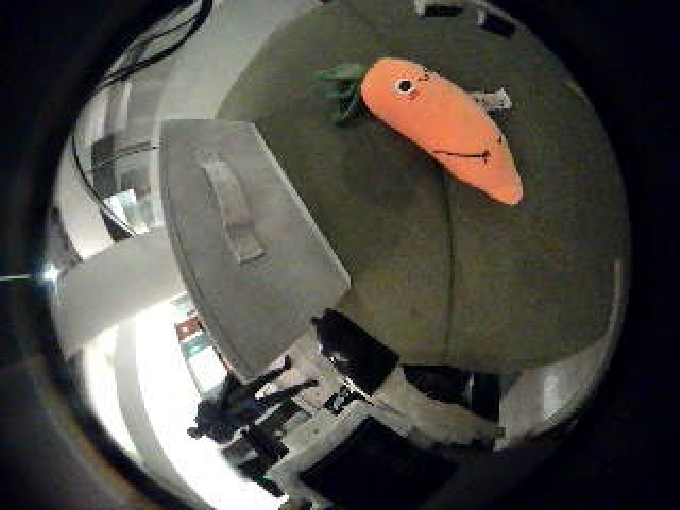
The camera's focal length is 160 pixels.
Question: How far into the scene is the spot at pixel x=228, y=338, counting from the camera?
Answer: approx. 3.7 inches

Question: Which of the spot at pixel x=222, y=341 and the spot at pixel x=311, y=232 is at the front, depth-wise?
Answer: the spot at pixel x=222, y=341

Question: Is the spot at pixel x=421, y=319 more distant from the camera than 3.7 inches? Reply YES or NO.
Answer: YES

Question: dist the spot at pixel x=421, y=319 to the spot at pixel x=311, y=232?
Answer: approx. 7.2 inches

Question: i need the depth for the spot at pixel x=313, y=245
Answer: approx. 7.7 inches

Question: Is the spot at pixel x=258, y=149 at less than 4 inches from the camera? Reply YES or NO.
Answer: NO

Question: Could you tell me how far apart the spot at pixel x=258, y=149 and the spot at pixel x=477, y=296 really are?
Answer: approx. 13.6 inches

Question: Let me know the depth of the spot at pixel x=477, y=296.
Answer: approx. 5.4 inches

